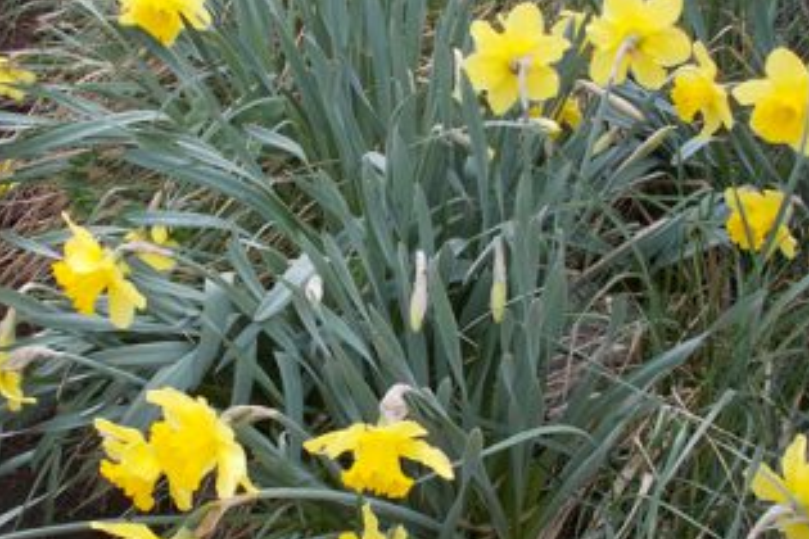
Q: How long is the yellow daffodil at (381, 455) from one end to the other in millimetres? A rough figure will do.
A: 85 mm
